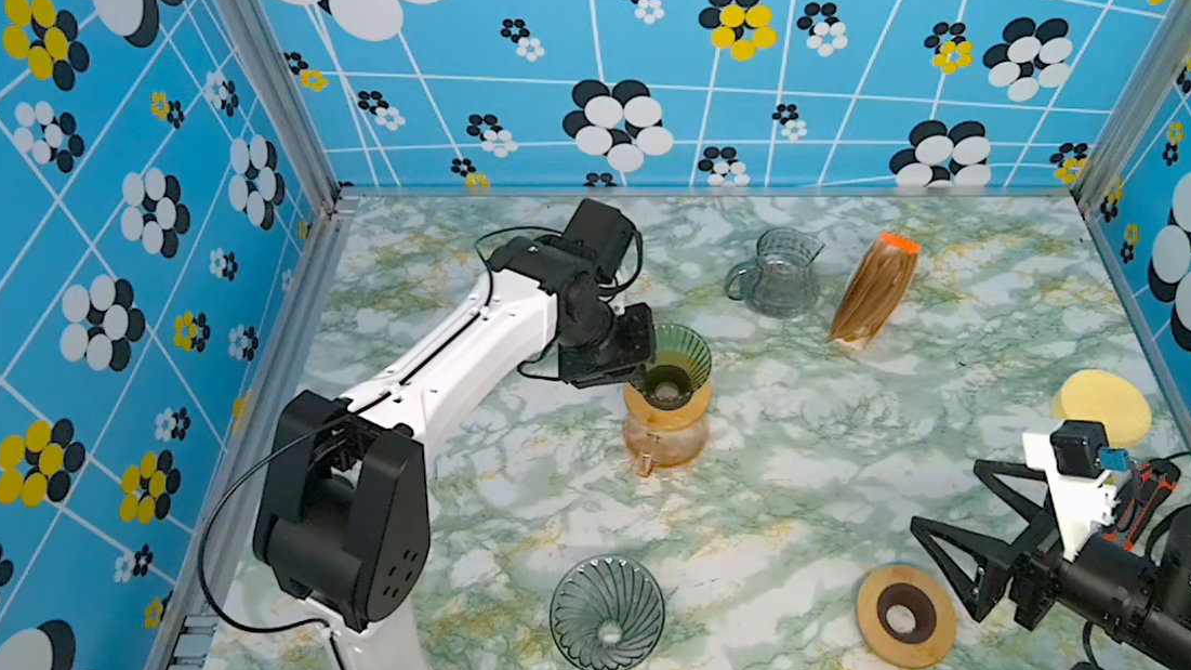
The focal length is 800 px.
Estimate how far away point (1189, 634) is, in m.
0.51
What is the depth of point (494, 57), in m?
1.10
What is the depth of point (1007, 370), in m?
1.03
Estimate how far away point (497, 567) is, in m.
0.88
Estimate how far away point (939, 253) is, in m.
1.15
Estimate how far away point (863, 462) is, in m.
0.95
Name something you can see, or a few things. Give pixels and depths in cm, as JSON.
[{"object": "amber glass carafe", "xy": [650, 448], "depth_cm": 96.1}, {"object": "grey glass dripper", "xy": [606, 614], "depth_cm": 82.1}, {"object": "grey glass carafe", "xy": [781, 279], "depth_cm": 103.5}]
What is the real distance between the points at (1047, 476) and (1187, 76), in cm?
75.9
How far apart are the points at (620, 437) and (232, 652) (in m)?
0.46
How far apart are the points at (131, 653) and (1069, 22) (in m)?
1.34
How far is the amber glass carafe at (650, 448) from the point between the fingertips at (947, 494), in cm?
39.8
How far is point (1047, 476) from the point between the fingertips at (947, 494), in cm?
11.0
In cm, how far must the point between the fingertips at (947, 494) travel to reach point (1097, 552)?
11.8
